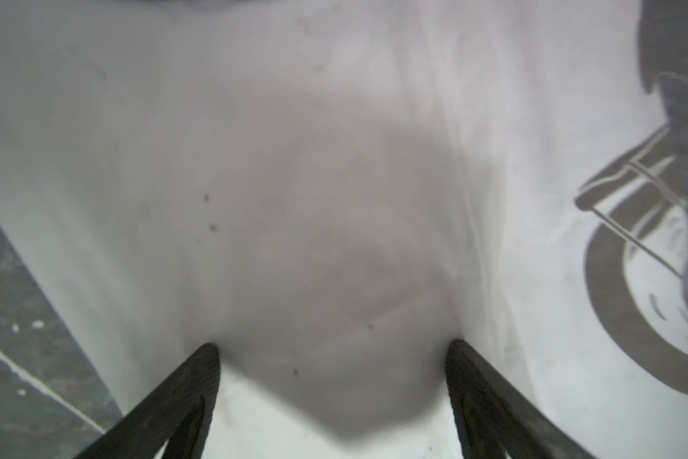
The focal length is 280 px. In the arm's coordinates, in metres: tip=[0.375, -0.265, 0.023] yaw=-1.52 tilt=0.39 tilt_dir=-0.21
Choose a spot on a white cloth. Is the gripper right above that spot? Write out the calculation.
White cloth: pixel (292, 175)
Going straight down, the gripper lands at: (332, 361)
Error right in the picture ≈ -0.014 m
Error up in the picture ≈ 0.062 m
Picture right, in the arm's axes = (cos(yaw), sin(yaw)) = (cos(-1.52), sin(-1.52)) = (0.051, -0.999)
Picture up, in the arm's axes = (-sin(yaw), cos(yaw)) = (0.999, 0.051)
Move = error right × picture right + error up × picture up = -0.014 × (0.051, -0.999) + 0.062 × (0.999, 0.051) = (0.061, 0.017) m
Target = tip + move = (0.375, -0.265) + (0.061, 0.017) = (0.436, -0.248) m
Distance to move = √(0.061² + 0.017²) = 0.063 m
Lined up (within 0.02 m)? 0.063 ≥ 0.02, so no
